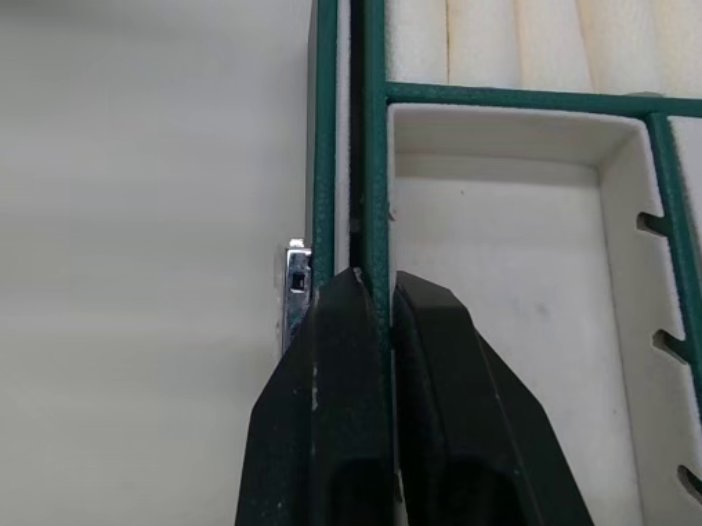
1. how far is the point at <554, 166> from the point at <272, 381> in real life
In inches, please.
Close to 3.4 inches.
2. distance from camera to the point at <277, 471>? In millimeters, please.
Around 61 millimeters.
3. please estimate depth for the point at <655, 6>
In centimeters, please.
Looks like 12.5 centimeters.
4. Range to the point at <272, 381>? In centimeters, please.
The point at <272, 381> sits about 7.2 centimeters away.
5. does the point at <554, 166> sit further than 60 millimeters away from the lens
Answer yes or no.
Yes.
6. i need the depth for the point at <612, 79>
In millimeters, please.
About 118 millimeters from the camera.
